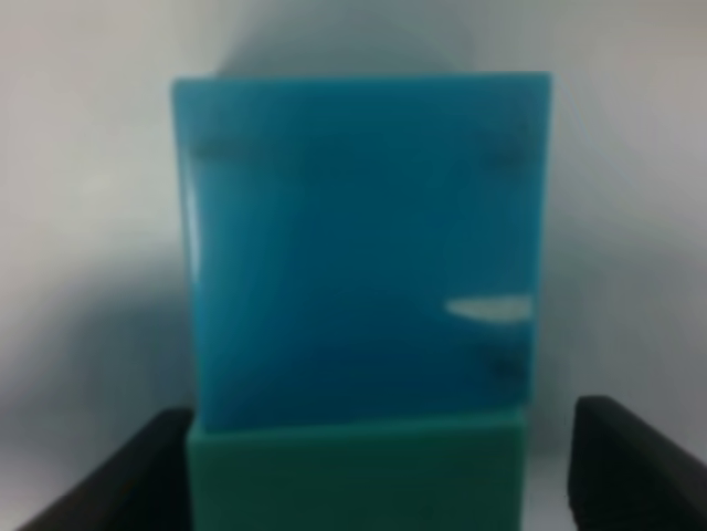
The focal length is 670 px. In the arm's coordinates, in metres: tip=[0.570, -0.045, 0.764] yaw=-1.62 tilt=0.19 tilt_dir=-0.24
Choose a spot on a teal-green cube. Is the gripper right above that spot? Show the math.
Teal-green cube: pixel (354, 476)
Going straight down, the gripper lands at: (369, 434)
Offset right in the image ~ -0.005 m
Offset up in the image ~ 0.010 m, ignoring height (the point only appears below the landing spot because of the viewpoint)
Image right, in the arm's axes = (cos(yaw), sin(yaw)) = (cos(-1.62), sin(-1.62)) = (-0.049, -0.999)
Image up, in the arm's axes = (-sin(yaw), cos(yaw)) = (0.999, -0.049)
Move = offset right * image right + offset up * image up = -0.005 * (-0.049, -0.999) + 0.010 * (0.999, -0.049) = (0.010, 0.005) m
New position = tip + move = (0.570, -0.045) + (0.010, 0.005) = (0.580, -0.040) m
Length of the move = sqrt(0.010**2 + 0.005**2) = 0.011 m
Lined up (within 0.02 m)? 0.011 < 0.02, so yes
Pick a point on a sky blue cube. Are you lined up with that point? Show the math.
Sky blue cube: pixel (359, 249)
Going straight down, the gripper lands at: (369, 434)
Offset right in the image ~ -0.005 m
Offset up in the image ~ 0.040 m
Image right, in the arm's axes = (cos(yaw), sin(yaw)) = (cos(-1.62), sin(-1.62)) = (-0.049, -0.999)
Image up, in the arm's axes = (-sin(yaw), cos(yaw)) = (0.999, -0.049)
Move = offset right * image right + offset up * image up = -0.005 * (-0.049, -0.999) + 0.040 * (0.999, -0.049) = (0.040, 0.003) m
New position = tip + move = (0.570, -0.045) + (0.040, 0.003) = (0.610, -0.042) m
Length of the move = sqrt(0.040**2 + 0.003**2) = 0.040 m
Lined up (within 0.02 m)? 0.040 >= 0.02, so no
